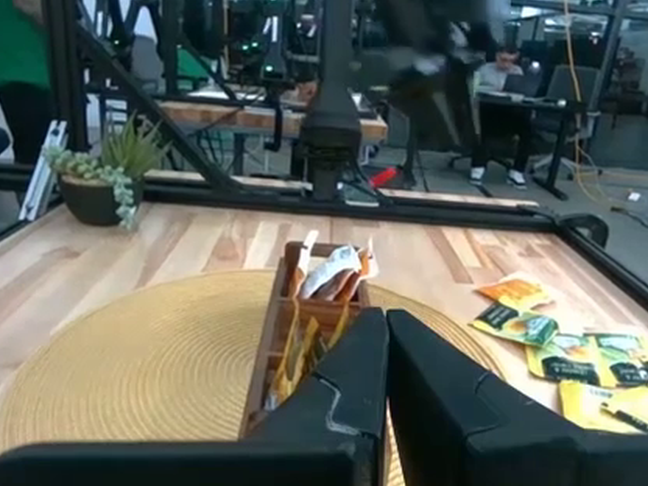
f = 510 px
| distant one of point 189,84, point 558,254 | Point 189,84. |
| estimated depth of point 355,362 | 8 cm. |
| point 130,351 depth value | 40 cm. |
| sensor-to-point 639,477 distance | 3 cm. |
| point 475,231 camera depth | 75 cm. |
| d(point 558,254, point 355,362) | 68 cm. |
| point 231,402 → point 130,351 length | 10 cm. |
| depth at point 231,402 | 35 cm. |
